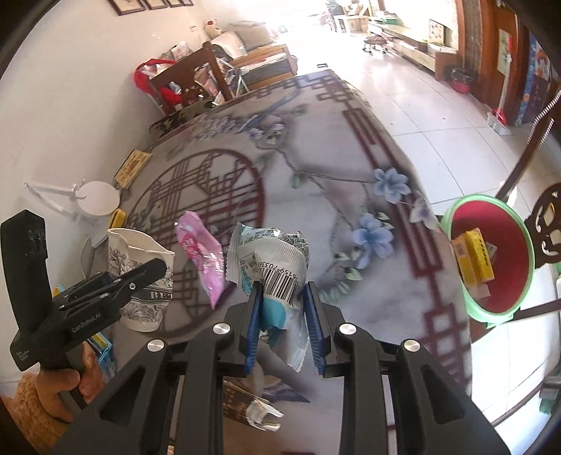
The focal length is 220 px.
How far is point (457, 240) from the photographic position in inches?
13.81

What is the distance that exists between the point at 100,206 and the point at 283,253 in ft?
2.199

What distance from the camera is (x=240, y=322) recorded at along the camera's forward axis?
0.087 meters

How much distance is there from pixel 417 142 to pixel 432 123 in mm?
322

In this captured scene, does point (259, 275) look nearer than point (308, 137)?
Yes

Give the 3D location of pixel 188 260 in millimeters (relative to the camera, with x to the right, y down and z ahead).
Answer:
(-160, 42, 345)

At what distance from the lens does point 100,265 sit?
467mm

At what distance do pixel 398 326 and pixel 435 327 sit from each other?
4.8cm

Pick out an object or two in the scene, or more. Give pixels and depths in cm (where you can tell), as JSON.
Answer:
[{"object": "yellow box", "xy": [476, 258]}, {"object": "crumpled snack wrapper", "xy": [270, 259], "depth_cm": 11.6}, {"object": "wooden chair", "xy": [191, 82], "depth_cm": 80.5}]

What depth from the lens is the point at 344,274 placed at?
0.825 ft

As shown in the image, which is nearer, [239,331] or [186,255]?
[239,331]

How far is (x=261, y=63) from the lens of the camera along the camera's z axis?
5.315 ft

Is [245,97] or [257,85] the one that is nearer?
[245,97]

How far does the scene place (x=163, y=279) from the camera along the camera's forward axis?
17.5cm

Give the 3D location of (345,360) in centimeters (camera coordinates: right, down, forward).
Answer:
(2.3, 4.5, 6.6)

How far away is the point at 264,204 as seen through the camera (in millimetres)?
339

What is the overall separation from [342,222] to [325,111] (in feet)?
0.904

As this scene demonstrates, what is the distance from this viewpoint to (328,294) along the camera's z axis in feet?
0.811
